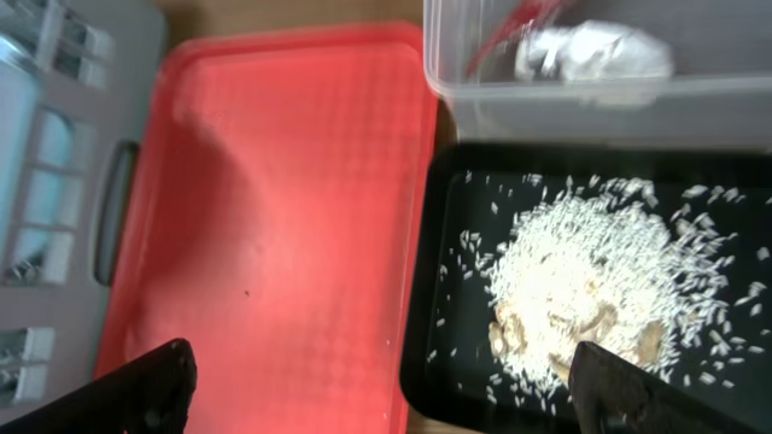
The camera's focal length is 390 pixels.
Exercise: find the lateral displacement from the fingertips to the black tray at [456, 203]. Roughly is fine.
Should be 0.06 m to the right.
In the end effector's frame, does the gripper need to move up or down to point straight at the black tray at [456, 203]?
Move the gripper down.
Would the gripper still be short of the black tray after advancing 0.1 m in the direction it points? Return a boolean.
true
